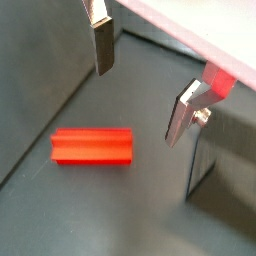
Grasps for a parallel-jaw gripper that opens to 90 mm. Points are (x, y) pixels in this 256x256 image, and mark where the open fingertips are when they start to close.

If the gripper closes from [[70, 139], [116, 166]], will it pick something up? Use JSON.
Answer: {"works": false, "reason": "too_narrow"}

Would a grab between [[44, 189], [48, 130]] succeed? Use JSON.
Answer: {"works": false, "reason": "slips"}

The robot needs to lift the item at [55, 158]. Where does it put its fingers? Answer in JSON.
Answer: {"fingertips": [[94, 126], [98, 182]]}

